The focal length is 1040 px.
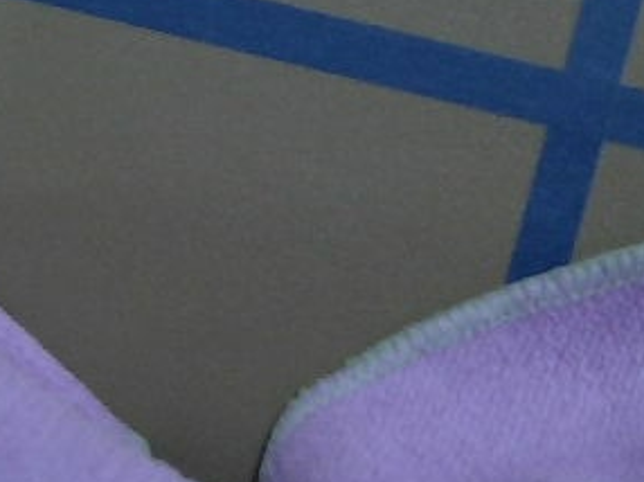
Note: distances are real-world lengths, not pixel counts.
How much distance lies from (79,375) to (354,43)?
7.7cm

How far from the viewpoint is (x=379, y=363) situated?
0.186 meters

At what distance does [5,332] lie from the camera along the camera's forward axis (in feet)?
0.583

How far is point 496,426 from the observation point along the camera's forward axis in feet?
0.595

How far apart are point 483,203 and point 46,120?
7.8 cm

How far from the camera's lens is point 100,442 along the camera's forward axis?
14.0 centimetres

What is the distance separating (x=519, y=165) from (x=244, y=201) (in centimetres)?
4.8

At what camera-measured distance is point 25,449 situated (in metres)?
0.136

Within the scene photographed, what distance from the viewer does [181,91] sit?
0.181 m

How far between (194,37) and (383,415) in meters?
0.073

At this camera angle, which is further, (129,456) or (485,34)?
(485,34)

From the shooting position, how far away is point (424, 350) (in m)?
0.186

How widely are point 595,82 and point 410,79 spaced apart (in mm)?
32

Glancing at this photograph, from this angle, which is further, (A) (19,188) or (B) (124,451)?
(A) (19,188)

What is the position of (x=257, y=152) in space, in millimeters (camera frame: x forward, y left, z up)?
(183, 11, 16)

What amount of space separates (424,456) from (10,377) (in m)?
0.072

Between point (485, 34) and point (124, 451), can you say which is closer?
point (124, 451)

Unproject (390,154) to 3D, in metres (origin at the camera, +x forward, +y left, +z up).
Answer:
(0.184, -0.012, 0.015)

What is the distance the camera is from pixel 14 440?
0.448 feet

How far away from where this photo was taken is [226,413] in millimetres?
189

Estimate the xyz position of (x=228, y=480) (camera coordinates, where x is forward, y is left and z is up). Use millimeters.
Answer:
(191, 17, -43)
